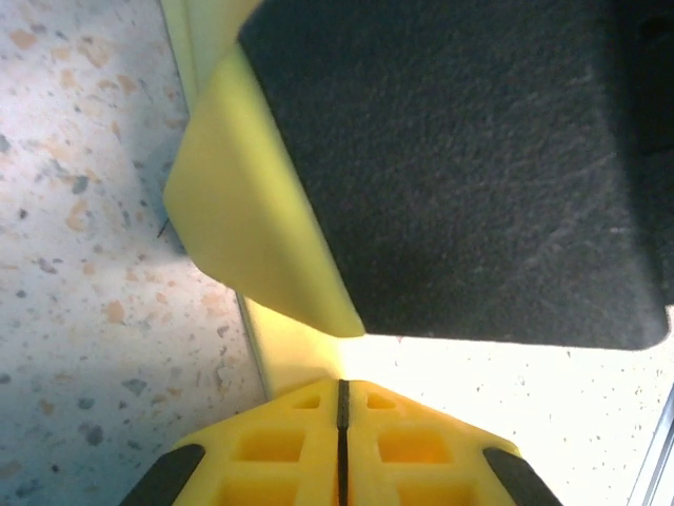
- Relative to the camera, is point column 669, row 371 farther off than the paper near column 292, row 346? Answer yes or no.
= yes
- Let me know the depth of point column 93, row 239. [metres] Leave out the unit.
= 0.07
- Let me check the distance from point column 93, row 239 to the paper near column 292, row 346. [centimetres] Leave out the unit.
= 4
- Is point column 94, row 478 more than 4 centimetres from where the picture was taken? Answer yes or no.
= yes
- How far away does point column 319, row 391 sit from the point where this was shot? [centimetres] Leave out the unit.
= 8
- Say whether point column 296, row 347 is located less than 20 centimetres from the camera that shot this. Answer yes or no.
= yes
